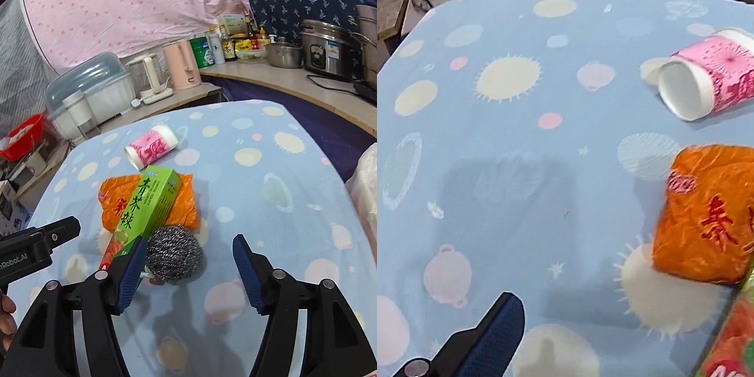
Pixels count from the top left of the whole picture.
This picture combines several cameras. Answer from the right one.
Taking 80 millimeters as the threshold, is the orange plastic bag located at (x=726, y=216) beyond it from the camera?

yes

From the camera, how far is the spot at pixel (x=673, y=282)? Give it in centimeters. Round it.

It's about 20 centimeters away.

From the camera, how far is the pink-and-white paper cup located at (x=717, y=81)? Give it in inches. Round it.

I'd estimate 9 inches.

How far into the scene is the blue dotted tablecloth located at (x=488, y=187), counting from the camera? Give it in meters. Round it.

It's 0.25 meters away.

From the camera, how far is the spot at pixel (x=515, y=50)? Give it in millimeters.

The depth is 346 millimeters.

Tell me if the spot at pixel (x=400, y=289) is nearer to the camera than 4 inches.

no

